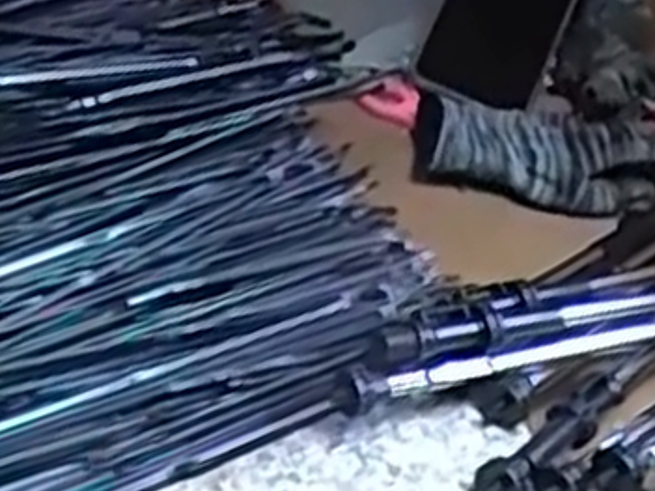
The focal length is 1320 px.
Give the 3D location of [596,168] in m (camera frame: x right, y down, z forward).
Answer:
(0.142, -0.041, 0.710)

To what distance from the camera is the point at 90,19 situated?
655 millimetres

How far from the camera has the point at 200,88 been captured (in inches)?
24.70

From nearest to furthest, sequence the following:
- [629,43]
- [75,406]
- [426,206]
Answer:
[75,406], [426,206], [629,43]

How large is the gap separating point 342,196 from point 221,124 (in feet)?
0.222

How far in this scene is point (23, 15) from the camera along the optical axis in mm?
647

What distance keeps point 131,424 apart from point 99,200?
11.2 centimetres

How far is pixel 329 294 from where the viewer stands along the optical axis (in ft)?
1.878

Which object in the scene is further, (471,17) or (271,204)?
(471,17)

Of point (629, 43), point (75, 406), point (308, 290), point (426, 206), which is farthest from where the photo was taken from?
point (629, 43)

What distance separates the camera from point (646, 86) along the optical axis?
779mm

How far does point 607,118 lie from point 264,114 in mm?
224

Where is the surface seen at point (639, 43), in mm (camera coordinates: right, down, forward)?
(191, -124, 819)

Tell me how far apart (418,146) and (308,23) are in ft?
0.321

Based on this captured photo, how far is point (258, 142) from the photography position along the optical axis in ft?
1.995

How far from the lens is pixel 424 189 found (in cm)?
73.7

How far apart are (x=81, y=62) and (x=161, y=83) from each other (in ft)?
0.133

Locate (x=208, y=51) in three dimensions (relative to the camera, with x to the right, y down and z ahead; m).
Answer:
(-0.059, -0.096, 0.642)

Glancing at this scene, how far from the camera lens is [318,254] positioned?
582mm

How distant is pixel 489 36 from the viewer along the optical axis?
2.654 feet

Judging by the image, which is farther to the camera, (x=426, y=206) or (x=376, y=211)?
(x=426, y=206)

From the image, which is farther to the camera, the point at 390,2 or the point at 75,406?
the point at 390,2

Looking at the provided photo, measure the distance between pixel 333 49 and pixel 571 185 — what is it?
0.485 feet
